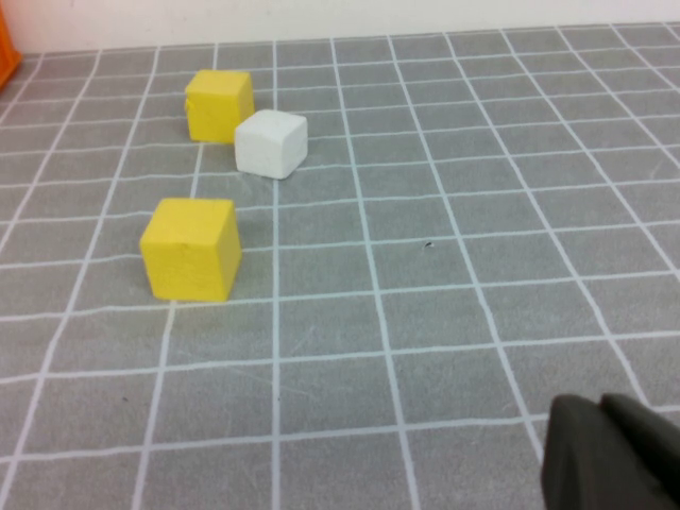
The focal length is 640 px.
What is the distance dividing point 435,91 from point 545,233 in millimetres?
177

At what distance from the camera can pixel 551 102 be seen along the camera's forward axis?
0.464 metres

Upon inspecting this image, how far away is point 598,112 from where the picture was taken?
453mm

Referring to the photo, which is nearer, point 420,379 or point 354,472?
point 354,472

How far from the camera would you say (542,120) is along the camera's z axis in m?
0.445

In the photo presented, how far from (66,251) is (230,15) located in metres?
0.302

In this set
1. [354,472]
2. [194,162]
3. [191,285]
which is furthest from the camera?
[194,162]

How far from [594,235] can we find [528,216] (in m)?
0.035

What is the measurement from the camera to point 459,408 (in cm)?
25.8

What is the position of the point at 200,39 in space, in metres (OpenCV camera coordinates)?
(-0.118, -0.197, 0.559)

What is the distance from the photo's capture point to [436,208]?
0.364 meters

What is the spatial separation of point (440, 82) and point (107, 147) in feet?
0.805

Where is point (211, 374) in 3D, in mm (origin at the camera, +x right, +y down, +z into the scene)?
(-53, 44, 271)

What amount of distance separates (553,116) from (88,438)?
14.14 inches

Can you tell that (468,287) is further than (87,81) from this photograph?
No

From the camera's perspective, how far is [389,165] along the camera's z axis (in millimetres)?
400

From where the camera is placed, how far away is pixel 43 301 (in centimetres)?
30.6

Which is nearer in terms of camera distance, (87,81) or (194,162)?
(194,162)

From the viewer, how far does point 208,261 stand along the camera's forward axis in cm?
29.0

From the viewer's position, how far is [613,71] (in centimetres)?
50.4

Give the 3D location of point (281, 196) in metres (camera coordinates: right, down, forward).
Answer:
(-0.033, -0.042, 0.374)

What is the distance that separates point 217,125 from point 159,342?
0.182 metres

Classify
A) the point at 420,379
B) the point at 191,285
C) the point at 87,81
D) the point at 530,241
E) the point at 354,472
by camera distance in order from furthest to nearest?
the point at 87,81 > the point at 530,241 > the point at 191,285 > the point at 420,379 > the point at 354,472
